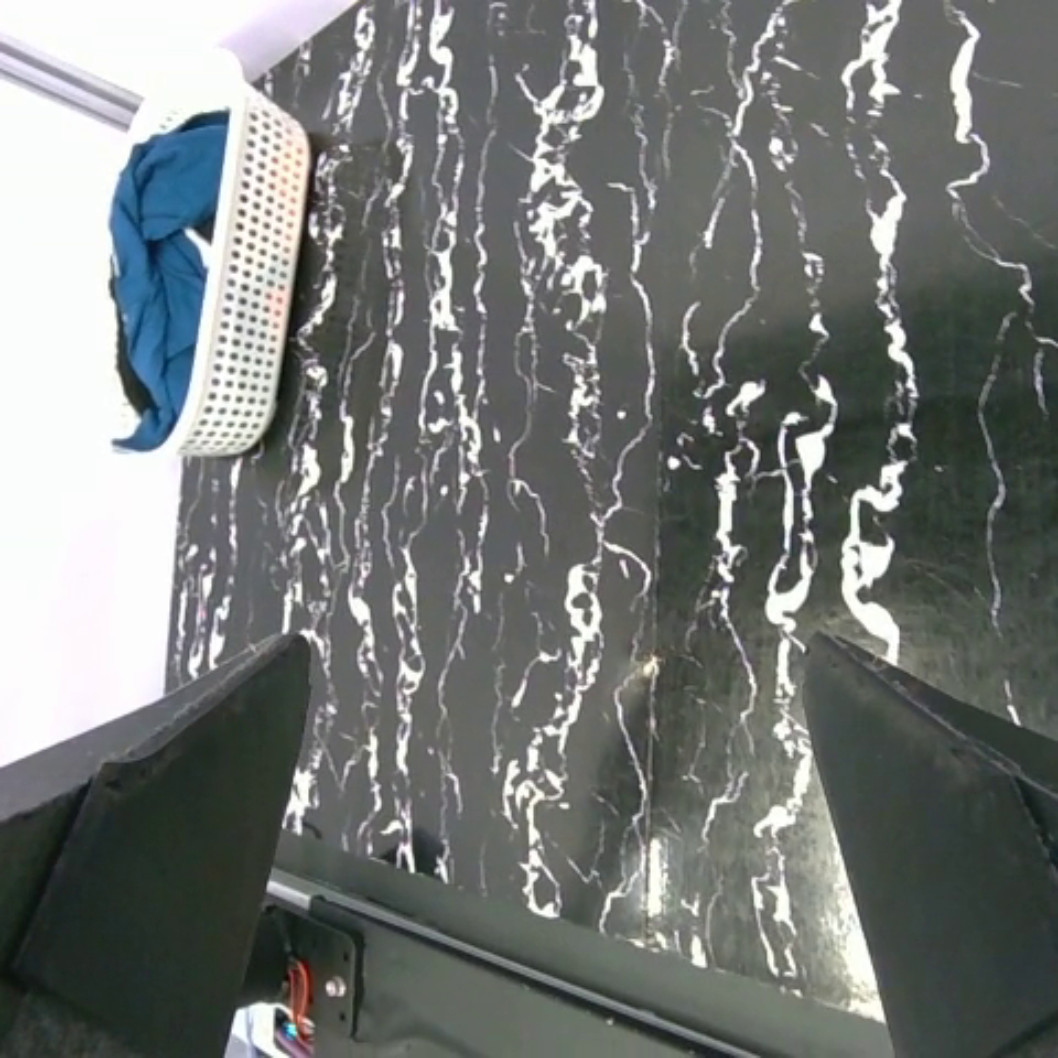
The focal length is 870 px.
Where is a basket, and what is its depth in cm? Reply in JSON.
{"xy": [247, 243], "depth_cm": 70.0}
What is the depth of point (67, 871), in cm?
7.7
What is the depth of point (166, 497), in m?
0.893
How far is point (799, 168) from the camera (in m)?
0.438
